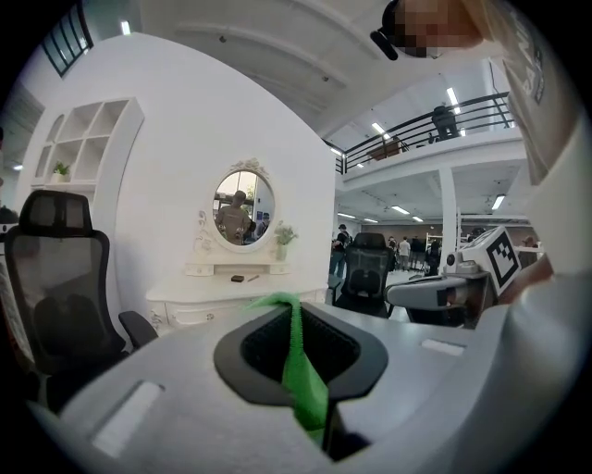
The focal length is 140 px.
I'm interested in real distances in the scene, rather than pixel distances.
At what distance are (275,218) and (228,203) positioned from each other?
377 millimetres

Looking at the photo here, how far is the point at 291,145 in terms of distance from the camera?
1.175 meters

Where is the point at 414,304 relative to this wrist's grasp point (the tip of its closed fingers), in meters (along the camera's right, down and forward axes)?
(0.135, 0.031, 0.015)

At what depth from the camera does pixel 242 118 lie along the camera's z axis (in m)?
0.936

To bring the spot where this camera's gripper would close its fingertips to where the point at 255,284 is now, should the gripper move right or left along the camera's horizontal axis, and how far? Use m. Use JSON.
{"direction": "left", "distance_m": 0.241}

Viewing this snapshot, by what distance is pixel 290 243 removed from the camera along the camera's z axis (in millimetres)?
1181

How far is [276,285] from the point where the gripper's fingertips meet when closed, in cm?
75.3

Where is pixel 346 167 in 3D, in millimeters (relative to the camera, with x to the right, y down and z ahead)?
(1497, -1945, 3707)

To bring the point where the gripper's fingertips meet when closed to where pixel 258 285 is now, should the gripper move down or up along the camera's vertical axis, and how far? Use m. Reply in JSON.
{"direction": "down", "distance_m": 0.251}

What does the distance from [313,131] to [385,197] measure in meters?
3.888

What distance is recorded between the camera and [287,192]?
1163 mm

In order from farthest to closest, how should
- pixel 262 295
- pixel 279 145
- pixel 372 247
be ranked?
pixel 372 247 → pixel 279 145 → pixel 262 295

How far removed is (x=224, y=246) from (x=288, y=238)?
48.4 cm

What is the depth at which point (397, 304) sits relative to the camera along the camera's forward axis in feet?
0.469

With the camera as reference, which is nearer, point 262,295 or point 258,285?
point 262,295

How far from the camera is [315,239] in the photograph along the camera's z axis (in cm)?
134.3

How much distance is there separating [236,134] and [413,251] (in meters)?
7.476

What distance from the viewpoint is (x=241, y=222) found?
1013mm

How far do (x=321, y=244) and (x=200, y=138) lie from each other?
4.608 ft

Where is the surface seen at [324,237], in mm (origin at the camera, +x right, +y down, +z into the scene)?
(298, 39, 1403)

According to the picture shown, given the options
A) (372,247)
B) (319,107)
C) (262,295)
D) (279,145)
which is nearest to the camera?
(262,295)

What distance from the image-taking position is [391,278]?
429.7cm

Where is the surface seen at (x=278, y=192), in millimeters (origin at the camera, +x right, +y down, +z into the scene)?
(-134, -345, 1122)

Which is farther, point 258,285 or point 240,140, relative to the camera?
point 240,140

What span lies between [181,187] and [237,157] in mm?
458

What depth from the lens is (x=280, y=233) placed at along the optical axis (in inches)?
43.56

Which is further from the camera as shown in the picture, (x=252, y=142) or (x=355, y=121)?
(x=355, y=121)
